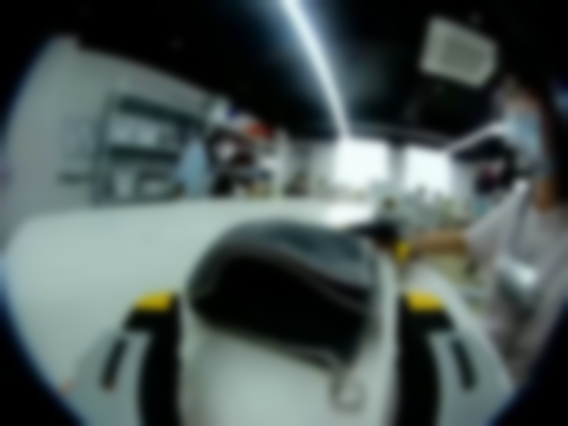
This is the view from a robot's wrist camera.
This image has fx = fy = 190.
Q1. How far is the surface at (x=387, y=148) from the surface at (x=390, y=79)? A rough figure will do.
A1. 11ft.

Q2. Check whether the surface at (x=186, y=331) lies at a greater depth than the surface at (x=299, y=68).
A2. No.

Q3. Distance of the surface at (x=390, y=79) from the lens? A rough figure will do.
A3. 8ft.

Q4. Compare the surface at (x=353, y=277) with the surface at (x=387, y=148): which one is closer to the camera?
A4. The surface at (x=353, y=277).

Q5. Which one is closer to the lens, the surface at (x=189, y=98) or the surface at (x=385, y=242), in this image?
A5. The surface at (x=385, y=242).

